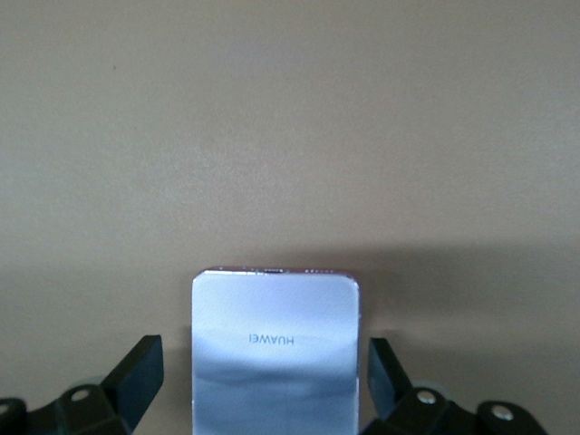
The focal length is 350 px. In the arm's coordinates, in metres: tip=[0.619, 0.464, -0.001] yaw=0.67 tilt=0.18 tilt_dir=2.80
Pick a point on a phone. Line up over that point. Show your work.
Phone: pixel (275, 353)
Spot straight below the gripper: (269, 346)
Offset right in the picture ≈ 0.005 m
Offset up in the picture ≈ 0.003 m
Picture right, in the arm's axes = (cos(yaw), sin(yaw)) = (cos(0.67), sin(0.67)) = (0.784, 0.621)
Picture up, in the arm's axes = (-sin(yaw), cos(yaw)) = (-0.621, 0.784)
Move = offset right × picture right + offset up × picture up = 0.005 × (0.784, 0.621) + 0.003 × (-0.621, 0.784) = (0.002, 0.005) m
Goal = tip + move = (0.619, 0.464) + (0.002, 0.005) = (0.621, 0.469) m
Length of the move = √(0.002² + 0.005²) = 0.005 m
Lined up before moving (within 0.02 m)? 0.005 < 0.02, so yes
